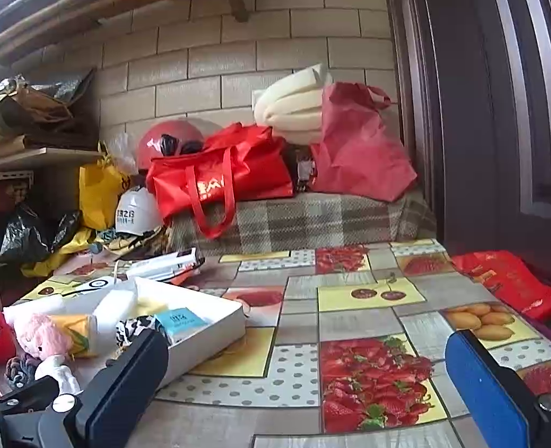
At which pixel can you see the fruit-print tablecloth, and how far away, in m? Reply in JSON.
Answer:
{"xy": [363, 408], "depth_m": 0.244}

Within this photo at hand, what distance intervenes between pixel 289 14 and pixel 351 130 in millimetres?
656

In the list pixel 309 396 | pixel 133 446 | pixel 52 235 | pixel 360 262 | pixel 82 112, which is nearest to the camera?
pixel 133 446

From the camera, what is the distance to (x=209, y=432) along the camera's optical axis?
229 mm

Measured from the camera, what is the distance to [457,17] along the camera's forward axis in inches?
28.74

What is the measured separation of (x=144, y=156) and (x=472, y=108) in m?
1.01

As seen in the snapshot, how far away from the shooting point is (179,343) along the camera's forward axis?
310mm

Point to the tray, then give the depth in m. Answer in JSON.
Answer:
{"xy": [211, 327], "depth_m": 0.350}

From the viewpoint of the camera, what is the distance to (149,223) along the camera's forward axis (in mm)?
1016

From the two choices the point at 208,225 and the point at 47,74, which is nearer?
the point at 208,225

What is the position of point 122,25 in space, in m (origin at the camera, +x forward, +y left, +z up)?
(1.161, 0.688, 0.866)

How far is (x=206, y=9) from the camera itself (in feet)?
3.72

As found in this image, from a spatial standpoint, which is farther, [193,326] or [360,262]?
[360,262]

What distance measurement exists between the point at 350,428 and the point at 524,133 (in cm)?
79.3

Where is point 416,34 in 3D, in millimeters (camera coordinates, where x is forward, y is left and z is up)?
(834, -415, 588)

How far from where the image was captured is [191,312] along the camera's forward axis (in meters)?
0.41

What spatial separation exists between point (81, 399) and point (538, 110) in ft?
2.87

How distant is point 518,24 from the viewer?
554 mm

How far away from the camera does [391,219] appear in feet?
2.63
